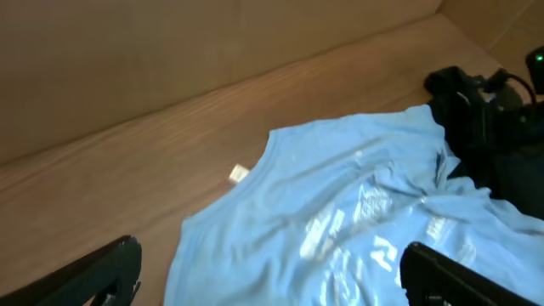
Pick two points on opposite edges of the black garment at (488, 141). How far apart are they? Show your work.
True span: about 16.7 cm
Edges: (471, 177), (513, 91)
Span in the image = sqrt((513 - 471)^2 + (177 - 91)^2) = 96 px
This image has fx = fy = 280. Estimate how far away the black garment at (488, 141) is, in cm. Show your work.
Distance = focal length * true span / span in the image = 280 * 16.7 / 96 = 48.7 cm
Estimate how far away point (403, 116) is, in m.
0.56
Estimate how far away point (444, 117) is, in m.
0.57
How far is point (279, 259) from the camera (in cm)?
38.2
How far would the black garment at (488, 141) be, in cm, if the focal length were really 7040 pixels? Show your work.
Distance = focal length * true span / span in the image = 7040 * 16.7 / 96 = 1224.7 cm
